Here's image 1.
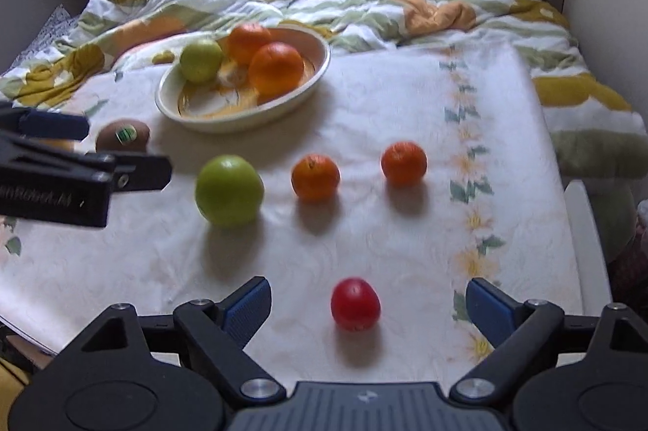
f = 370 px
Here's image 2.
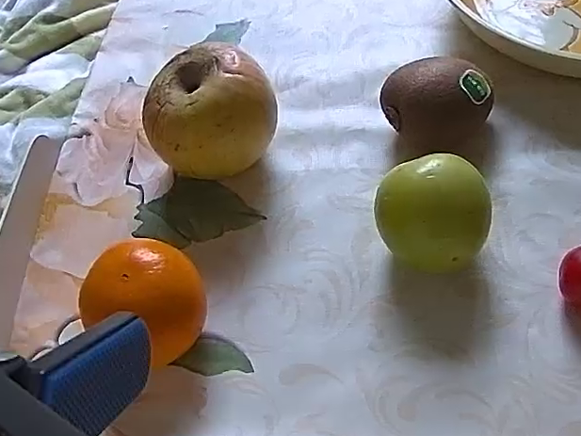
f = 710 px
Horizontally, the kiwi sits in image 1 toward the left.
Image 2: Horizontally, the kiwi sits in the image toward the right.
